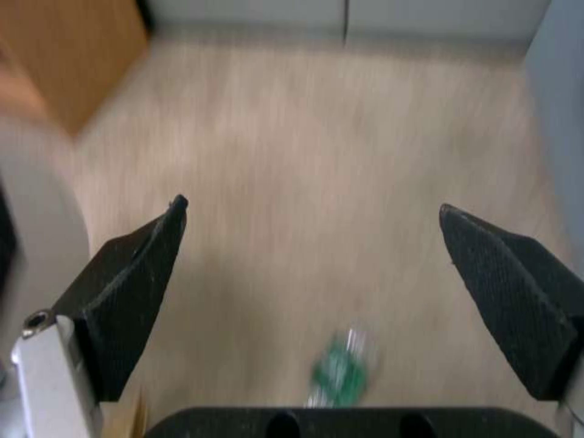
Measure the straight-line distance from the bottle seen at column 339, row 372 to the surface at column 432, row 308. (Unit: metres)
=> 0.152 metres
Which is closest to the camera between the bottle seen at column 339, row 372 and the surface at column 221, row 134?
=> the bottle seen at column 339, row 372
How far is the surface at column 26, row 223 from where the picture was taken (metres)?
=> 0.533 metres
